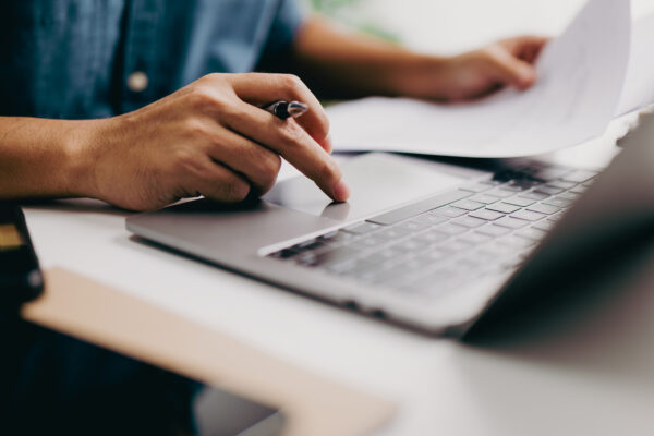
- the pen at (286, 109) est. width: 0.011 m.
- object length the laptop at (414, 231): 0.289 m.
- measured depth of the laptop keyboard at (449, 232): 0.498 m.
